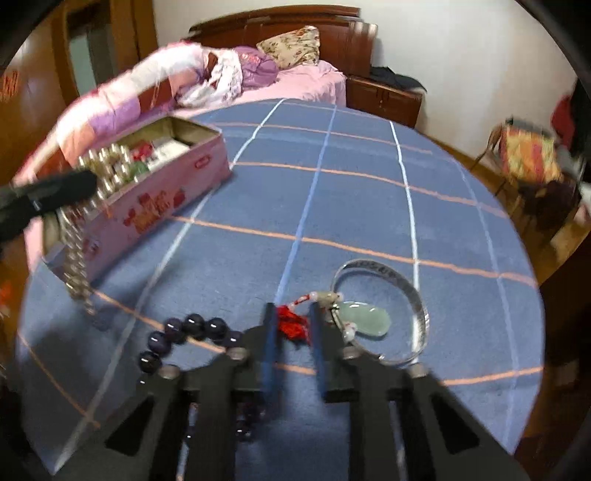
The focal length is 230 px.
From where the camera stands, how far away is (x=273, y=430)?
92 millimetres

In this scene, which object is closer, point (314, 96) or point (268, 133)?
point (268, 133)

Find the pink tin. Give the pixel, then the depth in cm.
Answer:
(155,200), 16.2 cm

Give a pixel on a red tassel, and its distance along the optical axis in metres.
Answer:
(290,326), 0.121 metres

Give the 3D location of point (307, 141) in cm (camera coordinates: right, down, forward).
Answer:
(2.3, -13.2, 24.7)

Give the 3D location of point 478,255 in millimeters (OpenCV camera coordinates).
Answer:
(170, 2, 150)

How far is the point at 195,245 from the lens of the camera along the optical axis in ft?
0.541

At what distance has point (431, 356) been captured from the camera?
0.109m

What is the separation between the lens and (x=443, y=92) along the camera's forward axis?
112.3 centimetres

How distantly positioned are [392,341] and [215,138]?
0.681 ft

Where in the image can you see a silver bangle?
[414, 296]

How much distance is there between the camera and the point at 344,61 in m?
1.151

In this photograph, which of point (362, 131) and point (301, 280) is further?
point (362, 131)

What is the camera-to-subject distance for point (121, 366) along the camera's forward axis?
106 mm

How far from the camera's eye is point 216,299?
0.456 ft

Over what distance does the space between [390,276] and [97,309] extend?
0.735 ft

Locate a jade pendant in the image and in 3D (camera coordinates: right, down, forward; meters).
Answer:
(366,318), at (0.047, 0.040, 0.128)

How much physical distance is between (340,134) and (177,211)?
0.215m

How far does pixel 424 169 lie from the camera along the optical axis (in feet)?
0.718

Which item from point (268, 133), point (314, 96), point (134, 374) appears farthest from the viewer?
point (314, 96)

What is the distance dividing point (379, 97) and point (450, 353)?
1616mm
